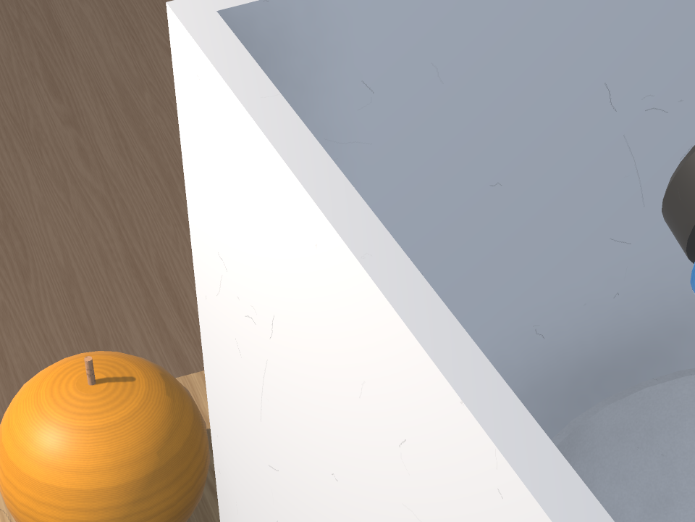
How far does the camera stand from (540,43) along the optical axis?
529mm

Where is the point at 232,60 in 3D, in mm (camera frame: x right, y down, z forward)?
(-28, -48, 460)

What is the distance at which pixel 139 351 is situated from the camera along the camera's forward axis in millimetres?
1930

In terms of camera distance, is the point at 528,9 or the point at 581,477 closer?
the point at 528,9

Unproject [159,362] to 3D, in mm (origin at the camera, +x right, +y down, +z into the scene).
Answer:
(-189, 102, 1916)

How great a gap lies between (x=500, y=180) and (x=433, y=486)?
6.92 inches

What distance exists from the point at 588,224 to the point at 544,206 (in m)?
0.02

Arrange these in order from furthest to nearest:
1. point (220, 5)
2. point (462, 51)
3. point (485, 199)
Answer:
point (485, 199) → point (462, 51) → point (220, 5)

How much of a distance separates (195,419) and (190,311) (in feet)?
4.49

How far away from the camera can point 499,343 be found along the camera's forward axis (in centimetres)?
59.1

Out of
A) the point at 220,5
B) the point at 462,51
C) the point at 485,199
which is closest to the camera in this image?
the point at 220,5

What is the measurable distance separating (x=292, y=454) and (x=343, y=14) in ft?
0.38

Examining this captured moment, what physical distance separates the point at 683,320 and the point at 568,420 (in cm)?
5.0

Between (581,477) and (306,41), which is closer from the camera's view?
(306,41)

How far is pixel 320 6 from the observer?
49.1cm

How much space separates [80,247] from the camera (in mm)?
2069

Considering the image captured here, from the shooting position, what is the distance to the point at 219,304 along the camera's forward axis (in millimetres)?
519

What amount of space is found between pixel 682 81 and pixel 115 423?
0.664 feet

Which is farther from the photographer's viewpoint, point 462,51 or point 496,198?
point 496,198

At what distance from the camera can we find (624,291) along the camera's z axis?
60.1 cm

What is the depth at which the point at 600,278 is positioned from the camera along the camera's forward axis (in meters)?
0.59

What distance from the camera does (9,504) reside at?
23.96 inches

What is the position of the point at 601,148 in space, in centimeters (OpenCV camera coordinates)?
(7.5, -3.3, 56.2)
